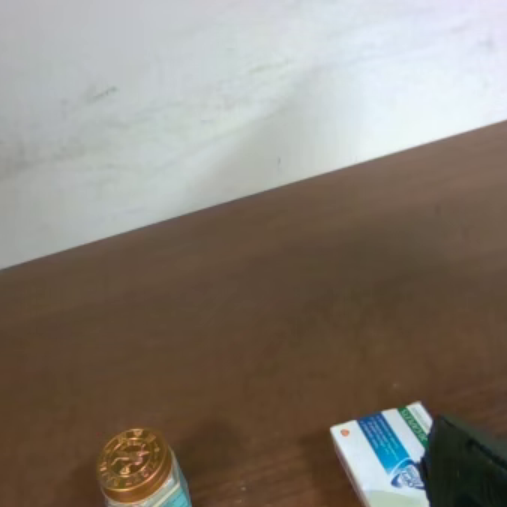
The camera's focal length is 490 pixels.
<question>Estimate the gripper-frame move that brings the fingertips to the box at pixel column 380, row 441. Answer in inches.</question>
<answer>3.7 in right, 4.5 in down, 4.4 in forward.</answer>
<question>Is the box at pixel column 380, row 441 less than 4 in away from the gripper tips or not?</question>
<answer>No.</answer>
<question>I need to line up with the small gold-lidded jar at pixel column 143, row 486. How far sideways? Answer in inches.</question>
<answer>0.9 in left.</answer>
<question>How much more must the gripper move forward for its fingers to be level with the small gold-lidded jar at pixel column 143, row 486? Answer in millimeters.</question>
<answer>94 mm.</answer>
